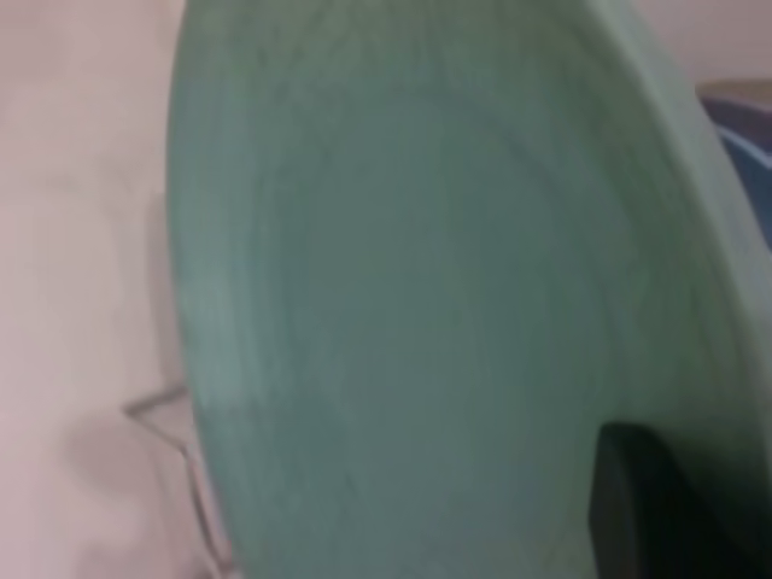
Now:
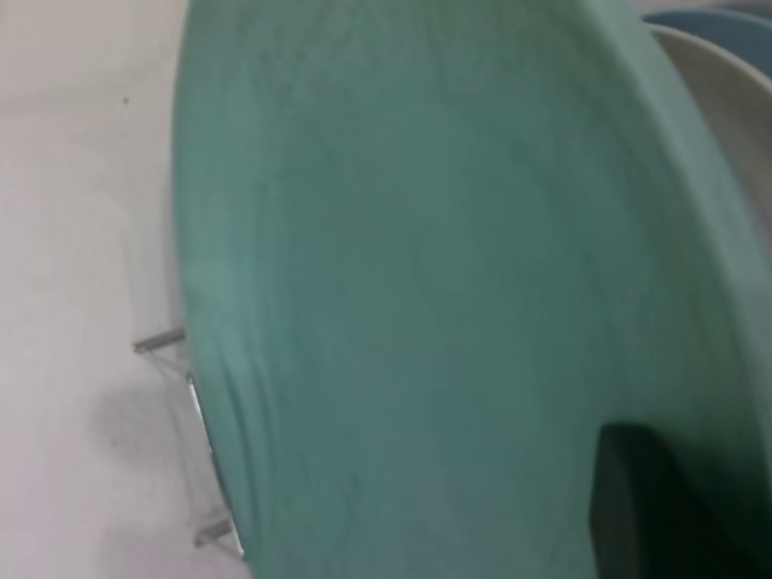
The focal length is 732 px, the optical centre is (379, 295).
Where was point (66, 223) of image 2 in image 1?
[64, 299]
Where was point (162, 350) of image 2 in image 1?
[152, 413]
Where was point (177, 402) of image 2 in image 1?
[169, 466]
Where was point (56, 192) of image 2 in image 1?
[54, 269]
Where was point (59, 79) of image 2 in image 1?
[58, 163]
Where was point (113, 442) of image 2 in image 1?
[108, 506]
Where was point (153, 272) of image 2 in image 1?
[146, 342]
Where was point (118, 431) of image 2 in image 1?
[113, 496]
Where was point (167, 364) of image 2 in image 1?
[157, 434]
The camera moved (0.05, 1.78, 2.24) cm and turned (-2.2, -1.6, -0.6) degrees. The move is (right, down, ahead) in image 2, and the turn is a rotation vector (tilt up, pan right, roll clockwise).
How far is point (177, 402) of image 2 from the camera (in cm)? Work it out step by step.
In image 1: (169, 466)
Lens distortion: small
With the camera's turn undone = (169, 466) rotated by (2.2, 1.6, 0.6) degrees = (191, 433)
Disparity in y = 433 - 402 = 31 px
Pixels from centre = 433 - 295 = 138 px
Depth = (focal length * move down - pixels from centre * move ahead) / disparity = (732 * 1.78 - 138 * 2.24) / 31 = (1302.96 - 309.12) / 31 = 993.84 / 31 = 32.1 cm
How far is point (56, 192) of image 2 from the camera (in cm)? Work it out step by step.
In image 1: (54, 269)
Lens distortion: small
With the camera's turn undone = (54, 269) rotated by (2.2, 1.6, 0.6) degrees = (78, 238)
Disparity in y = 238 - 192 = 46 px
Pixels from centre = 238 - 295 = -57 px
Depth = (focal length * move down - pixels from centre * move ahead) / disparity = (732 * 1.78 - (-57) * 2.24) / 46 = (1302.96 - (-127.68)) / 46 = 1430.64 / 46 = 31.1 cm
